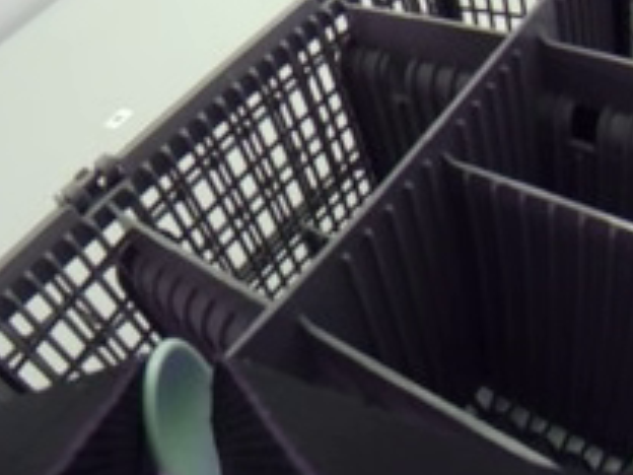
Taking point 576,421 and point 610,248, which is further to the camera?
point 576,421

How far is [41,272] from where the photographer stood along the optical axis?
160mm

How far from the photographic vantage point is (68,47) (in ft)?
1.732

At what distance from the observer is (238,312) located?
0.494ft

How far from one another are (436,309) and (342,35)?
0.315 feet

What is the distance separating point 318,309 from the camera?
142 millimetres

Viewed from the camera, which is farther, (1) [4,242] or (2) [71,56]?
(2) [71,56]

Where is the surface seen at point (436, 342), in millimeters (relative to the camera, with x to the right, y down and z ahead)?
(32, 27, 176)

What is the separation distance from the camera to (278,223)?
8.71 inches

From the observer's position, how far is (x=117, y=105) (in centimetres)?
43.9

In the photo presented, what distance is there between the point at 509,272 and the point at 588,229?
0.032m

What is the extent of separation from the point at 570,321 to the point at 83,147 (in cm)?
33.5

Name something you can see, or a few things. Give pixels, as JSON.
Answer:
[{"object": "pale green utensil", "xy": [187, 455]}]

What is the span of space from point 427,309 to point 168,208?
0.074 m

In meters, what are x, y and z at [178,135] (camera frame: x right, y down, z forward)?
(-0.037, -0.027, 0.181)

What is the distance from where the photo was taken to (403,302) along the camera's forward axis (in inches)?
6.33

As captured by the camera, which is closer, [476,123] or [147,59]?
[476,123]

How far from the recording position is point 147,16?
0.519 m
